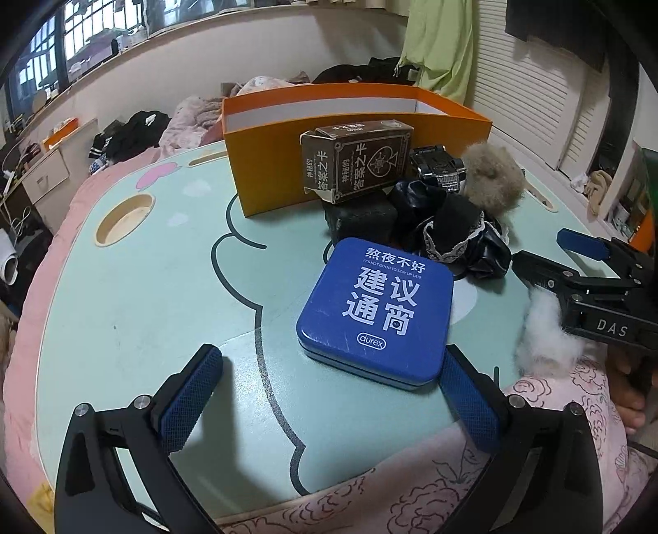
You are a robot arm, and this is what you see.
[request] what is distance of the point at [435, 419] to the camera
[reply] About 9.6 centimeters
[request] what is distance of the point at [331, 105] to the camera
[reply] About 24.5 centimeters
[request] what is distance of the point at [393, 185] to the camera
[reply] About 14.9 centimeters
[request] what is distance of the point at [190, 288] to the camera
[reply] About 14.2 centimeters
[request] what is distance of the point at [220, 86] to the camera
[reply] About 93.7 centimeters
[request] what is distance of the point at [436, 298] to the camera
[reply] About 11.1 centimeters
